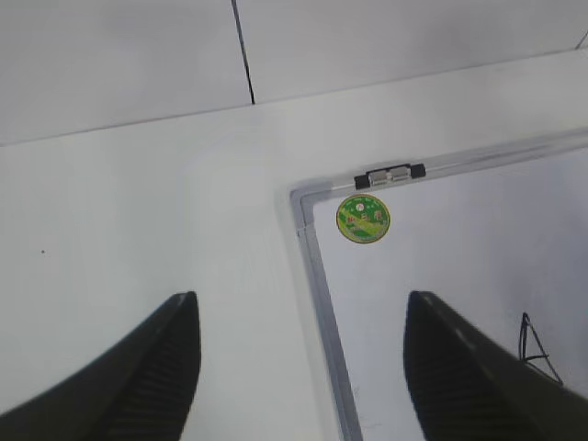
Of the sticker located at (363, 217) and the spot at pixel (255, 417), which is a longer way from the camera? Answer: the sticker located at (363, 217)
depth of the clip located at (390, 175)
Use cm. Answer: about 46.8 centimetres
Looking at this photo, what's the depth of the spot at pixel (302, 257) (cm)? Answer: about 44.3 centimetres
How far is the spot at pixel (281, 43) from where the picture was taken (cm)? Answer: about 44.0 centimetres
I'd like to know the distance between the clip located at (390, 175) and the sticker located at (363, 217). Use cm. Answer: about 5.5 centimetres
Please determine how far apart the spot at pixel (302, 257) and the spot at pixel (545, 352) are. Use cm. Answer: about 22.9 centimetres
